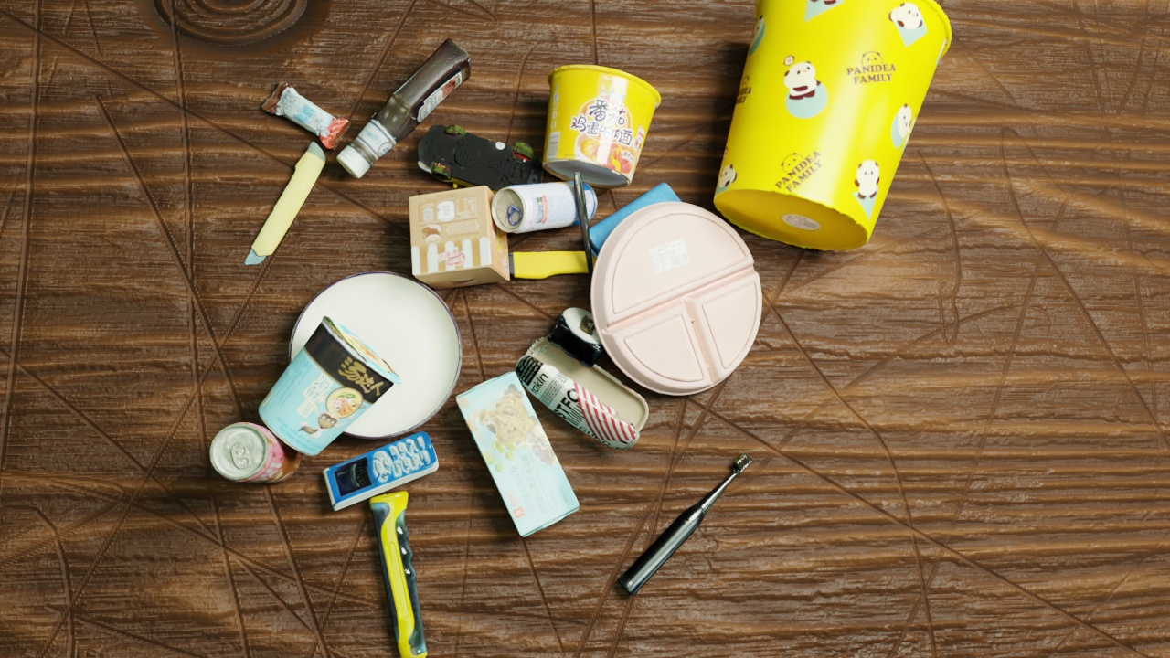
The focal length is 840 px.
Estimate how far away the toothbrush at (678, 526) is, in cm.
97.1
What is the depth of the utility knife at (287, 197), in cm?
99.5
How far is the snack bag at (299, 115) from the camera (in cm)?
101.3
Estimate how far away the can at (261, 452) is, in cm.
87.7
